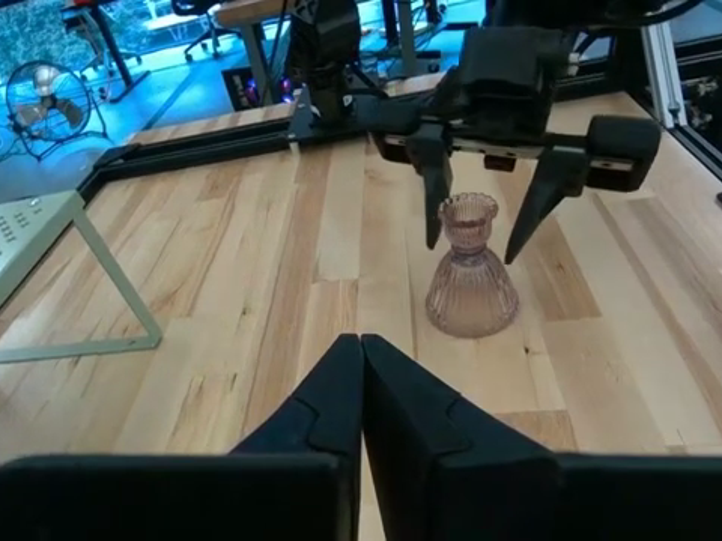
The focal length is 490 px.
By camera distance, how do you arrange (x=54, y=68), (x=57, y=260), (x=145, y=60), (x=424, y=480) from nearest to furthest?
1. (x=424, y=480)
2. (x=57, y=260)
3. (x=54, y=68)
4. (x=145, y=60)

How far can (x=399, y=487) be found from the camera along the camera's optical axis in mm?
75

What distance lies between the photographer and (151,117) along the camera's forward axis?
3479 millimetres

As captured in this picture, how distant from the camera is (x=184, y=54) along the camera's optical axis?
4.547 meters

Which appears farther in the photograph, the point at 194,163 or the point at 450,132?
the point at 194,163

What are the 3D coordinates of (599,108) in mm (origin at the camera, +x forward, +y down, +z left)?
(620, -197, -289)

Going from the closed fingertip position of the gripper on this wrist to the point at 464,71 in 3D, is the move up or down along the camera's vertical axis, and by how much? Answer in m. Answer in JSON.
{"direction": "up", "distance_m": 0.144}

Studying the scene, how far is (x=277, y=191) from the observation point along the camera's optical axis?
2.005 ft

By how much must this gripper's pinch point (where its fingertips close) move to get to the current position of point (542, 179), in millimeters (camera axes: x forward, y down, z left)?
(225, -81, -119)

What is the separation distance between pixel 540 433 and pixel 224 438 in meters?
0.210

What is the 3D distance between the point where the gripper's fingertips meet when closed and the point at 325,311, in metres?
0.316

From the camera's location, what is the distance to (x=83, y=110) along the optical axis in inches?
150.10

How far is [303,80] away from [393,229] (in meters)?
0.278

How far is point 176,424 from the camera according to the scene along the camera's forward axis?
35.4 centimetres

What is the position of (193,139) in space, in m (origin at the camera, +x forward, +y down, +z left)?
(0.757, -0.210, 0.268)

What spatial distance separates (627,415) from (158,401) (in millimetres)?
330

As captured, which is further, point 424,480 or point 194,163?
point 194,163

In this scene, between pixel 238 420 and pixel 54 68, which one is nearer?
pixel 238 420

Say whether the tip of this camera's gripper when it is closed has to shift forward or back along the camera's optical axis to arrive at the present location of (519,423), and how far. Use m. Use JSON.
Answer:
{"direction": "forward", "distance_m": 0.204}

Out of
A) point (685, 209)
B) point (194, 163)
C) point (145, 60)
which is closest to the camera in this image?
point (685, 209)

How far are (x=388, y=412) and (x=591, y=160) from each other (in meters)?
0.297

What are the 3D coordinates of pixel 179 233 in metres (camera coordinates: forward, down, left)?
(0.575, -0.045, 0.221)

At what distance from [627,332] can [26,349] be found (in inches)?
20.73

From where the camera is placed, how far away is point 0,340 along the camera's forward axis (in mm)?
471

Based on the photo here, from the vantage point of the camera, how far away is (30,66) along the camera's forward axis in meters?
3.708

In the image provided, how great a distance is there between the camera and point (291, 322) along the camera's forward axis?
0.421 metres

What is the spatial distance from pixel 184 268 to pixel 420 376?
47.7cm
